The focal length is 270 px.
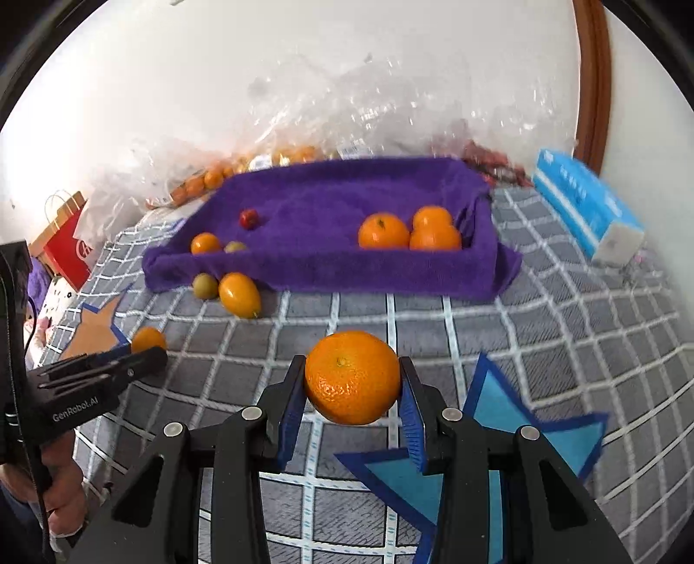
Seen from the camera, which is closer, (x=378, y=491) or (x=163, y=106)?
(x=378, y=491)

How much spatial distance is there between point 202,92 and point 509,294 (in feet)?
2.08

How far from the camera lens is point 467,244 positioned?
0.22 m

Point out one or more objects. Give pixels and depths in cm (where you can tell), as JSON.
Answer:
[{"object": "dimpled tangerine", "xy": [352, 376], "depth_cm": 9.5}, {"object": "blue tissue pack", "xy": [586, 204]}, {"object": "red paper bag", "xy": [70, 247]}]

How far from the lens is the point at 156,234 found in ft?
1.15

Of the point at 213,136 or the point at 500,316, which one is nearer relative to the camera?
the point at 500,316

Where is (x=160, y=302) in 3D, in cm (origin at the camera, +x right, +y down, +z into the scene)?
(-20.7, 0.7, 23.4)

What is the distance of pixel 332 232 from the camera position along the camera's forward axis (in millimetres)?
266

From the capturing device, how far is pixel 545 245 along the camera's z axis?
21.3 cm

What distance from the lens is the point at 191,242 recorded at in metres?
0.27

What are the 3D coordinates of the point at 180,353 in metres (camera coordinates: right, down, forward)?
(-0.143, 0.048, 0.186)

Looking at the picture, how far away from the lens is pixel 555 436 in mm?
108

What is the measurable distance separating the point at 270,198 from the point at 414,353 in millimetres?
289

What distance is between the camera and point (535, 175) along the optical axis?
27.2cm

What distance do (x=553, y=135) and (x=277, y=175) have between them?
46.1 centimetres

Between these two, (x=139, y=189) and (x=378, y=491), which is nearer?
(x=378, y=491)

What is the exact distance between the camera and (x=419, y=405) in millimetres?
82

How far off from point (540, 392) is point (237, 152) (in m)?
0.57
